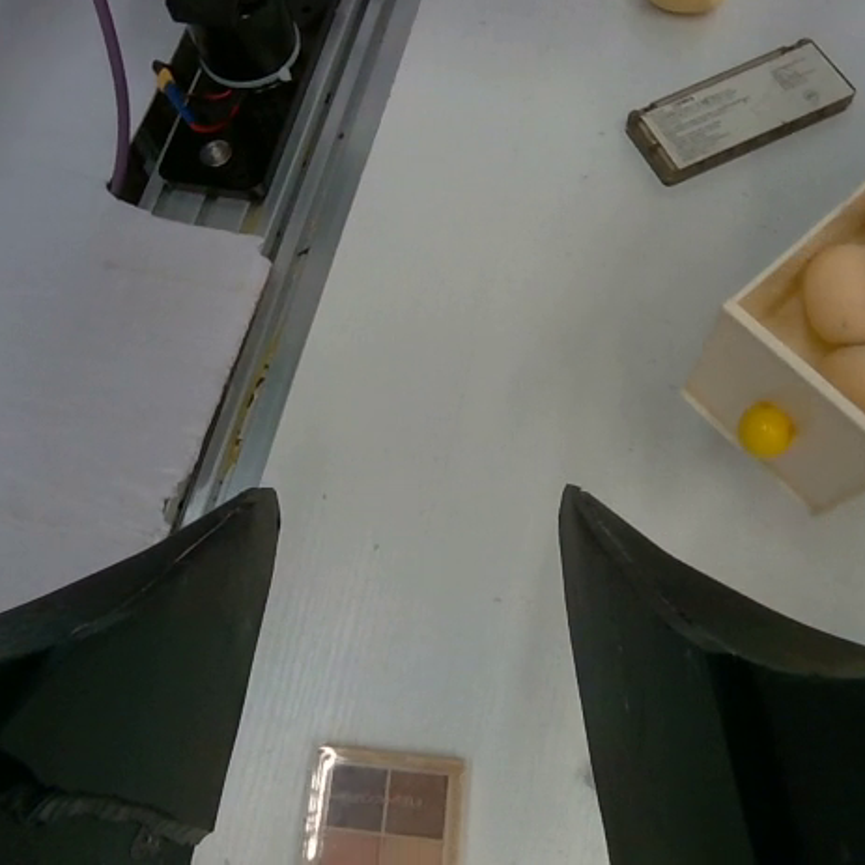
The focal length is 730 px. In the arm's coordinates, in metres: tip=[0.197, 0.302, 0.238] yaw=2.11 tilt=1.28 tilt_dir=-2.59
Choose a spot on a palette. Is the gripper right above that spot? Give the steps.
Palette: pixel (383, 808)
Spot straight below the gripper: (453, 638)
Offset right in the picture ≈ -0.031 m
Offset up in the picture ≈ -0.073 m
Picture right, in the arm's axes = (cos(yaw), sin(yaw)) = (cos(2.11), sin(2.11)) = (-0.513, 0.858)
Picture up, in the arm's axes = (-sin(yaw), cos(yaw)) = (-0.858, -0.513)
Move = offset right * picture right + offset up * picture up = -0.031 * (-0.513, 0.858) + (-0.073) * (-0.858, -0.513) = (0.079, 0.011) m
Target = tip + move = (0.197, 0.302) + (0.079, 0.011) = (0.276, 0.313) m
Distance to move = sqrt(0.079^2 + 0.011^2) = 0.080 m
Lined up (within 0.02 m)? 0.080 >= 0.02, so no
